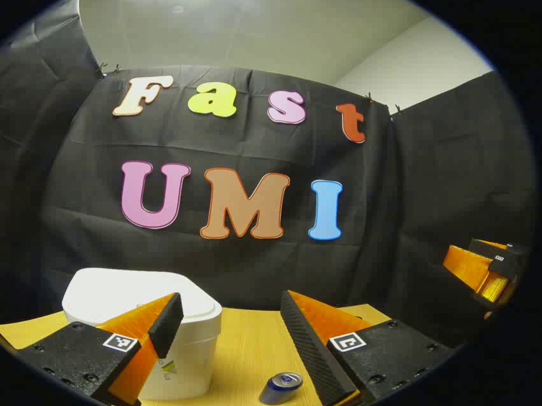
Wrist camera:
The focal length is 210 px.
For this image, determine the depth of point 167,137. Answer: 70cm or so.
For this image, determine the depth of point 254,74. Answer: 84cm or so.
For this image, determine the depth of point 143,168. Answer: 67cm or so.
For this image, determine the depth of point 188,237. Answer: 70cm or so.
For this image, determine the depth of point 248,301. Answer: 75cm or so.
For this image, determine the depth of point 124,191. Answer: 64cm or so.
